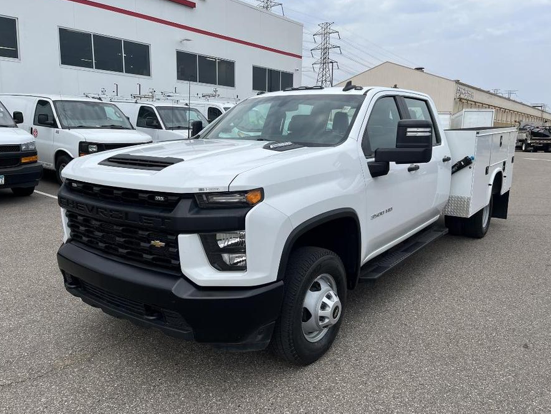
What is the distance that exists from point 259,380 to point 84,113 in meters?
8.91

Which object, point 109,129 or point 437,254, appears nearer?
point 437,254

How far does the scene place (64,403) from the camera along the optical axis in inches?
106

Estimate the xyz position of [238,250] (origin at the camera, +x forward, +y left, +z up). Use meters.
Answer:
(2.51, 0.20, -0.24)

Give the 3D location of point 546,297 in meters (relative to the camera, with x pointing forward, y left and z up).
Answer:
(4.40, -2.57, -0.85)

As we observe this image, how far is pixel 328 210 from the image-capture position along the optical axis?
3.03 metres

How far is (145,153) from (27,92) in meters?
13.7

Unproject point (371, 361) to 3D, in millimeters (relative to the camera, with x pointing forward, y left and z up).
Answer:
(3173, -655, -1058)

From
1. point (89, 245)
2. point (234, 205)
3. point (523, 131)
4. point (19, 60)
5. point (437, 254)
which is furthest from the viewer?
point (523, 131)

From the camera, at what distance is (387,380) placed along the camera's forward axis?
116 inches

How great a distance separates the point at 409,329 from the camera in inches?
145

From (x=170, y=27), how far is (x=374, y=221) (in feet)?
58.6

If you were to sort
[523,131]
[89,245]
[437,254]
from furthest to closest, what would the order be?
[523,131] → [437,254] → [89,245]

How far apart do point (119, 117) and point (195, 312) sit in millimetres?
9283

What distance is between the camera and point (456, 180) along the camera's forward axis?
538cm

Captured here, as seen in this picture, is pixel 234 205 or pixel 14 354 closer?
pixel 234 205

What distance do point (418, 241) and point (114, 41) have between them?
1568 centimetres

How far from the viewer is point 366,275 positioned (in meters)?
3.71

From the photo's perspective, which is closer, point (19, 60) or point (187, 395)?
point (187, 395)

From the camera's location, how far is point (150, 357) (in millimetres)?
3198

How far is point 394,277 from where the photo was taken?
4.89 metres

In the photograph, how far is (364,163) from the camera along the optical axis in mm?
3500

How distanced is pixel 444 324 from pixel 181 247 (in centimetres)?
240
